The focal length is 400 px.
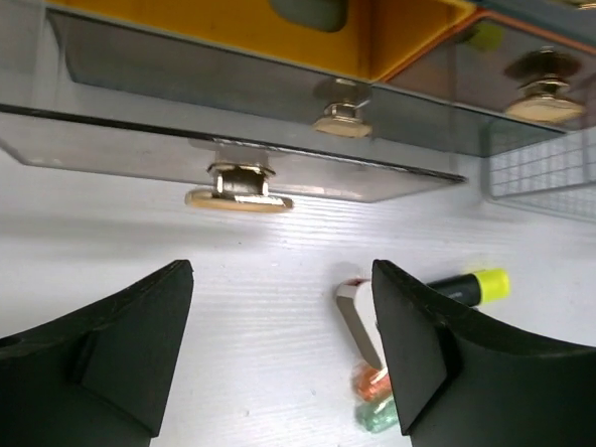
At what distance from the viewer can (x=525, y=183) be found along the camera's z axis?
12.63 inches

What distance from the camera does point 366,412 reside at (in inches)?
11.22

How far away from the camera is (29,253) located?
220 mm

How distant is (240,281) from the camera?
0.26 metres

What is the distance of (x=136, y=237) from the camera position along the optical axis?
242mm

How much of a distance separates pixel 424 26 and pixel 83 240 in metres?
0.22

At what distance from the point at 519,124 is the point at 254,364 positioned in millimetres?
243

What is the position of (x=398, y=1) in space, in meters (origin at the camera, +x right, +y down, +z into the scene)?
(0.049, -0.110, 0.194)

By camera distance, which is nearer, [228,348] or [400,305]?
[400,305]

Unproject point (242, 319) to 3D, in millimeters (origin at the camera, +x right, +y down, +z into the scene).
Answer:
(-37, 64, 262)

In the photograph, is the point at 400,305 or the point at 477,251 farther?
the point at 477,251

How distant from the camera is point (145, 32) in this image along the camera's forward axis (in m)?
0.18

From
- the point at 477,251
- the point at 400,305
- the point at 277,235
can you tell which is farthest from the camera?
the point at 477,251

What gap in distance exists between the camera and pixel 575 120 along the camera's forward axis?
257 mm

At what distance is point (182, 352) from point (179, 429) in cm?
4.7

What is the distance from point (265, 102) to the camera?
0.25 m

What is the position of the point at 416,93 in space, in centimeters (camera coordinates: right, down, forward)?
(6.8, -7.5, 22.8)

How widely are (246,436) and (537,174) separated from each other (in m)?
0.29

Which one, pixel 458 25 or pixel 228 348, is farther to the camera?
pixel 228 348

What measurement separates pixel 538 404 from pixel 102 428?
80mm

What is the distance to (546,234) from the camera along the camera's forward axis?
379 mm

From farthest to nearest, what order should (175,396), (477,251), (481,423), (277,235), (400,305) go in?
(477,251)
(277,235)
(175,396)
(400,305)
(481,423)

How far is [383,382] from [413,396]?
203 millimetres
